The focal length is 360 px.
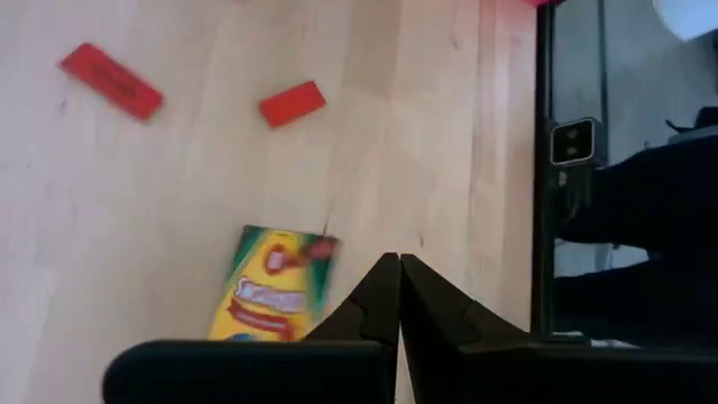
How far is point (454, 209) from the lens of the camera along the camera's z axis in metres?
0.330

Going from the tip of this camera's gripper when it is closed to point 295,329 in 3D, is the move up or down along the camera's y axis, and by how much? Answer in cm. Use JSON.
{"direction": "down", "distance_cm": 6.4}

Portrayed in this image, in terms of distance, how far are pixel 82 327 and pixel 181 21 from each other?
19.3 centimetres

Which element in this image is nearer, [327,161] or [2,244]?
[2,244]

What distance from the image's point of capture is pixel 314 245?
0.258m

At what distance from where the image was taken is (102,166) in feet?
0.672

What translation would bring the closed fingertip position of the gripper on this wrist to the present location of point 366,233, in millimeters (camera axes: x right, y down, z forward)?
(-7, 3, 173)

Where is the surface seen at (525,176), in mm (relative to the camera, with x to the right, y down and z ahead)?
(174, -31, 386)

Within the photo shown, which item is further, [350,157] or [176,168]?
[350,157]

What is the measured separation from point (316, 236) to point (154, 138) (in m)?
0.120

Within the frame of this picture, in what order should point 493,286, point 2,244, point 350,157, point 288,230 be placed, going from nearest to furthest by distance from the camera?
point 2,244, point 288,230, point 350,157, point 493,286

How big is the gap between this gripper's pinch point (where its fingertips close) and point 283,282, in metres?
0.153

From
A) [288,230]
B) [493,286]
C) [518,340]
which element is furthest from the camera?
[493,286]

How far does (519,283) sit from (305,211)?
234 millimetres

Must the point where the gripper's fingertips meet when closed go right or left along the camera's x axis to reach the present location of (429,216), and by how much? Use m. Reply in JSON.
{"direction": "right", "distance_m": 0.048}

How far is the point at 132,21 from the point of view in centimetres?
22.2

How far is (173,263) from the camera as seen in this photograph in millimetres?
216

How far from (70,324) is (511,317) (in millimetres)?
340

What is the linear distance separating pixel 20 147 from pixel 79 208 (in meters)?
0.041

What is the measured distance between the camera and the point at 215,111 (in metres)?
0.240

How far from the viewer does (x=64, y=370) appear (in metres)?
0.185

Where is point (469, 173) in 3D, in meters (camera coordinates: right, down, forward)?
(0.102, -0.031, 0.346)

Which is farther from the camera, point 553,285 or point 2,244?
point 553,285

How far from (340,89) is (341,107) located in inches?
0.59

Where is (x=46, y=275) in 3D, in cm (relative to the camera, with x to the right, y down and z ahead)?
(-16.4, 3.6, 18.7)

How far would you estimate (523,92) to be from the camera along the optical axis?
0.404 metres

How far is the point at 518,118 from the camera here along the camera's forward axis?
39.3cm
